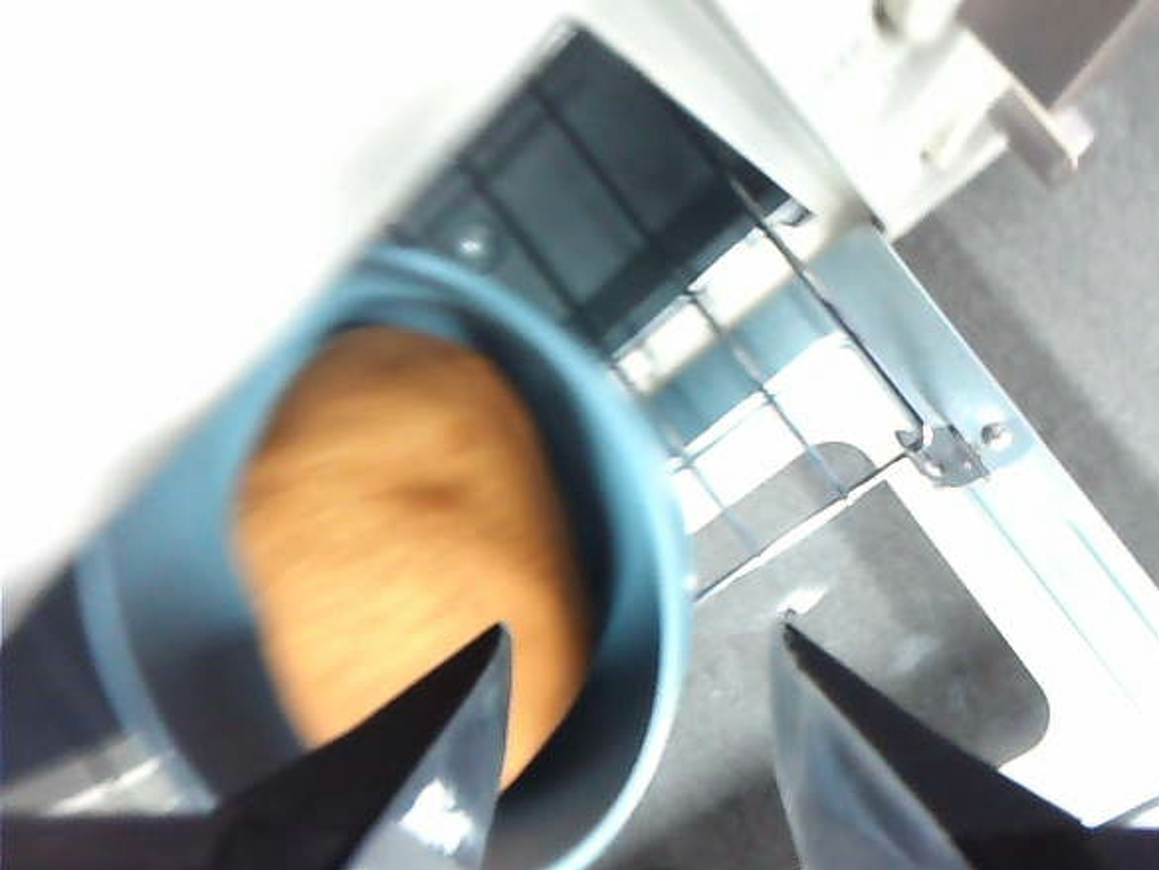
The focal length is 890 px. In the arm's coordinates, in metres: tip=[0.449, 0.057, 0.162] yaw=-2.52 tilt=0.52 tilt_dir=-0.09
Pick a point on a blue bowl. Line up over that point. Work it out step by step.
Blue bowl: at (169, 625)
Where the gripper would land: (683, 626)
Gap right in the image ≈ -0.101 m
Gap up in the image ≈ -0.007 m
Image right, in the arm's axes = (cos(yaw), sin(yaw)) = (cos(-2.52), sin(-2.52)) = (-0.813, -0.582)
Image up, in the arm's axes = (-sin(yaw), cos(yaw)) = (0.582, -0.813)
Move = gap right * image right + gap up * image up = -0.101 * (-0.813, -0.582) + (-0.007) * (0.582, -0.813) = (0.078, 0.064) m
Target = tip + move = (0.449, 0.057) + (0.078, 0.064) = (0.527, 0.121) m
Distance to move = sqrt(0.078^2 + 0.064^2) = 0.101 m
Lined up already (within 0.02 m)? 0.101 >= 0.02, so no
